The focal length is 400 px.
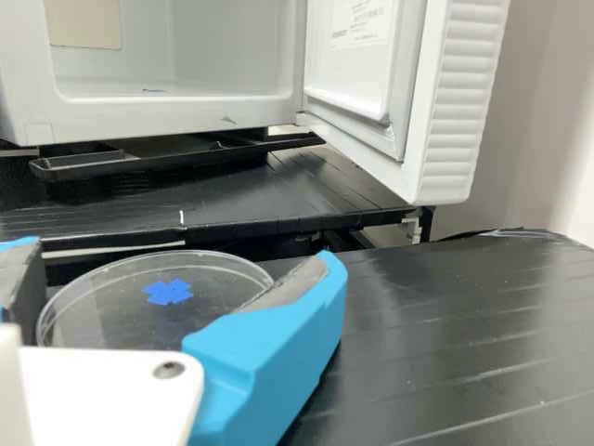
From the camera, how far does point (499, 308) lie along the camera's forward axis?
0.620 ft

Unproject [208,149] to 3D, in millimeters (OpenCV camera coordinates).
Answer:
(-101, -80, 441)

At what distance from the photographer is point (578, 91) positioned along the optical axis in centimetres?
26.6

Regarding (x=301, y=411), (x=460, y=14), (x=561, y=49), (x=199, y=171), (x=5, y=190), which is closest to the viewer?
(x=301, y=411)

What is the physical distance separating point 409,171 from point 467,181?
1.29 inches

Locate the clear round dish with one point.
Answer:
[152,315]

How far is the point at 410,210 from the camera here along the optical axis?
0.334 m

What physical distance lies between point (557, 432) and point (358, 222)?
205mm

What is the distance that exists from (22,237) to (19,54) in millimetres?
140

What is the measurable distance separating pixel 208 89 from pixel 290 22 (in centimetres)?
13.8

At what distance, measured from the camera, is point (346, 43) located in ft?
1.125

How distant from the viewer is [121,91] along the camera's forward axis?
412 mm

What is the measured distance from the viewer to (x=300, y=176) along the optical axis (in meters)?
0.416

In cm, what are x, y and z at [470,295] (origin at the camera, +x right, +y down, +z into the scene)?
(8.2, 3.6, 19.8)

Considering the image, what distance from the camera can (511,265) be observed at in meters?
0.230

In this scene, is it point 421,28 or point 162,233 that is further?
point 162,233

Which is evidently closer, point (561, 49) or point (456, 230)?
point (561, 49)

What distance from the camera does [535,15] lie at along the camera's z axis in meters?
0.293
